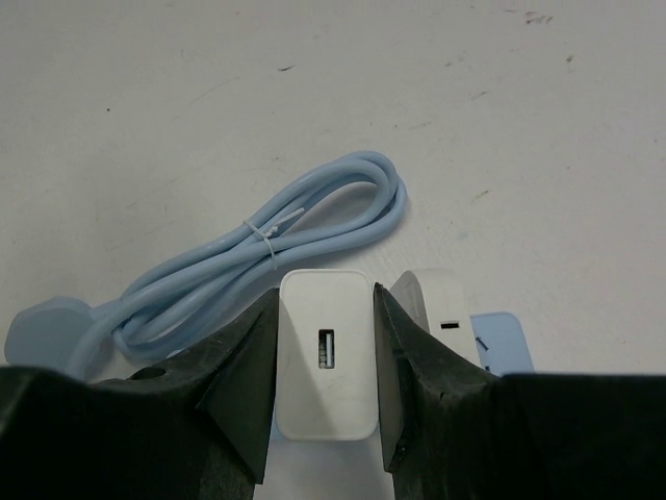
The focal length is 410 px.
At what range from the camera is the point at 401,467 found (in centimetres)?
7.1

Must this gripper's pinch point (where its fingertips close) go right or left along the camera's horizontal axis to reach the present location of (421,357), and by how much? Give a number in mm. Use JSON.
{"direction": "right", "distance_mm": 22}

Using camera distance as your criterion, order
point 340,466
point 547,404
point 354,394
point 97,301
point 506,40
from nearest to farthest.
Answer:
point 547,404, point 354,394, point 340,466, point 97,301, point 506,40

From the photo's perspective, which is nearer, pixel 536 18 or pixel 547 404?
pixel 547 404

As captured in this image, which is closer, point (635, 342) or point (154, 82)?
point (635, 342)

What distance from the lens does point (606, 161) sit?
10.94 inches

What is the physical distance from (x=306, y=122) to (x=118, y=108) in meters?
0.125

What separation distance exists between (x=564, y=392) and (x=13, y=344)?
8.57 inches

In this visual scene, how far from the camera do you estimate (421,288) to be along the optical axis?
148 mm

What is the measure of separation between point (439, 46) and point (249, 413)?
304 mm

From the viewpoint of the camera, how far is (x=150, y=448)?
0.056 metres

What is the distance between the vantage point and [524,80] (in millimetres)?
302

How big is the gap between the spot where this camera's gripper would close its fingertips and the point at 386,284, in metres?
0.088

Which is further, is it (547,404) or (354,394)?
(354,394)

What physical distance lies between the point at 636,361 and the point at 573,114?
0.174 metres

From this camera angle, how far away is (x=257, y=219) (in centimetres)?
21.7

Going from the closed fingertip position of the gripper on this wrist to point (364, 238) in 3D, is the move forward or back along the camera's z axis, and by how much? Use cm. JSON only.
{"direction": "forward", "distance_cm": 8.3}

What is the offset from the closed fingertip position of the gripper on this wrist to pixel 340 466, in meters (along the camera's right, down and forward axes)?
(0.005, 0.086, 0.046)

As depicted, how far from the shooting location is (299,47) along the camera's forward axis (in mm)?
300

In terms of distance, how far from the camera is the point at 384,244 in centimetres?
24.2

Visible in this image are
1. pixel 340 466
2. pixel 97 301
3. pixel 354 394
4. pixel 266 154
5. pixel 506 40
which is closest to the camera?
pixel 354 394

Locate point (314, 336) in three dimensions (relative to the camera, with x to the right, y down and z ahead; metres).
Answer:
(-0.008, 0.028, 0.128)

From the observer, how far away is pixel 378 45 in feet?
1.007

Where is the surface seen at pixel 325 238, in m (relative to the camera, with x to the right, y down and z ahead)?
(-0.009, -0.006, 0.229)

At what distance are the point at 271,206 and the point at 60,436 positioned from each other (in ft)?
0.606

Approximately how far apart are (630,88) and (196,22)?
332mm

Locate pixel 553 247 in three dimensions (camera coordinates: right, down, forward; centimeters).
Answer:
(13.0, 0.0, 24.9)
